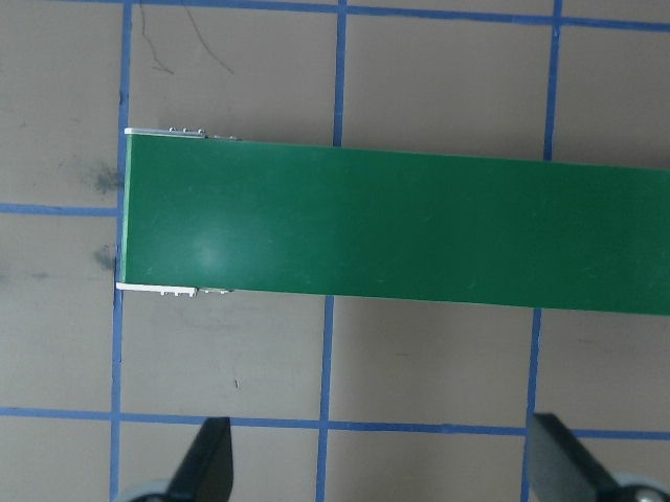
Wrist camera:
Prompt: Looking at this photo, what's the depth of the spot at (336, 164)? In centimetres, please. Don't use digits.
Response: Forty-eight centimetres.

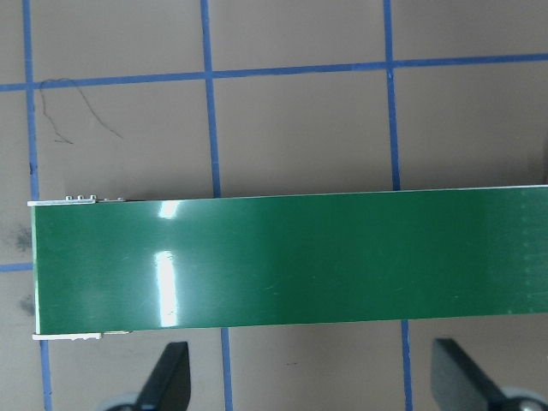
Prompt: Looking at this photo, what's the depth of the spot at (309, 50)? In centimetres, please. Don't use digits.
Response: Fifty-three centimetres.

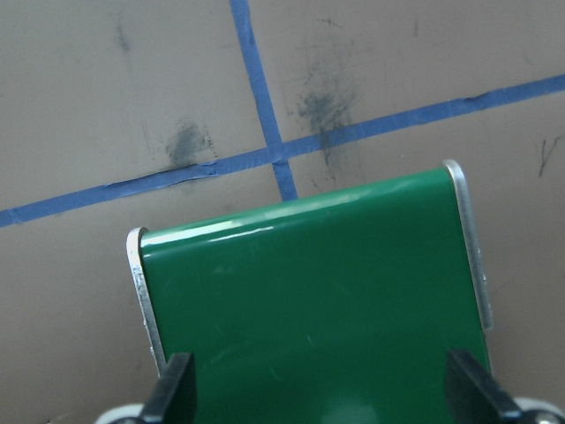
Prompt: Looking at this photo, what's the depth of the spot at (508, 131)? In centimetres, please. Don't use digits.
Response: Twenty-six centimetres.

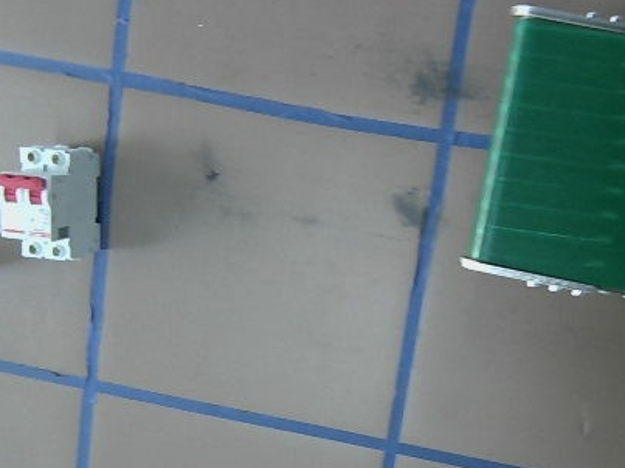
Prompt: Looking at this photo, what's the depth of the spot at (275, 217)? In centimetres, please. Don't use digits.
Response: Fifty-three centimetres.

